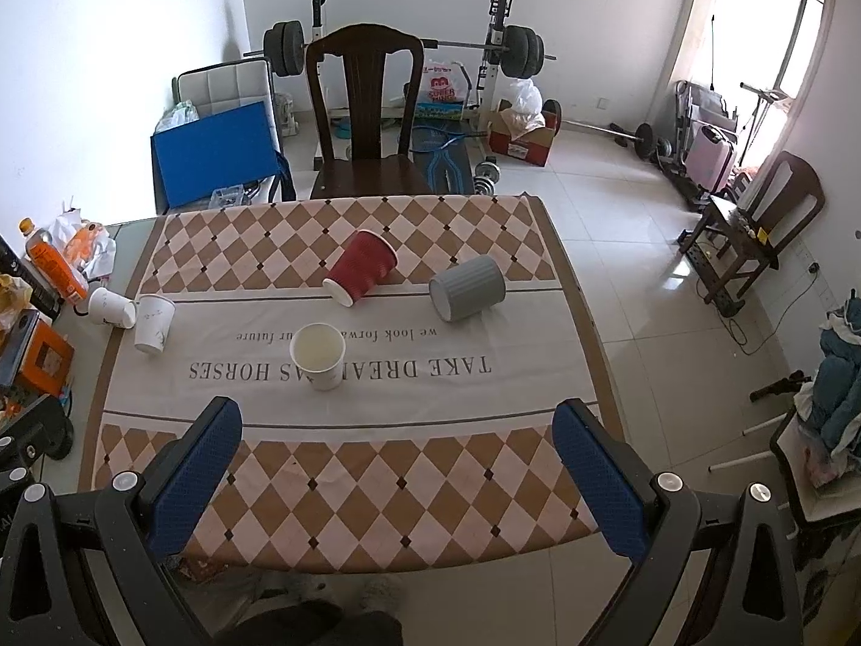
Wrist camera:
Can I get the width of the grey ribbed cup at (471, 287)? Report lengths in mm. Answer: approximately 78 mm
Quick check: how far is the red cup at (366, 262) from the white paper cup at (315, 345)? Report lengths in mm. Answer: approximately 170 mm
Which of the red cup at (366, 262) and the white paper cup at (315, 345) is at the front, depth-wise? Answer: the white paper cup
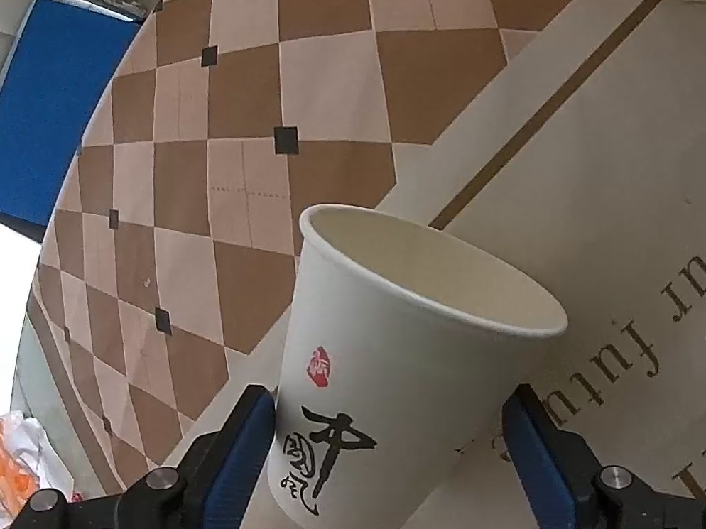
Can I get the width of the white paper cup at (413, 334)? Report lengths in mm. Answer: approximately 56 mm
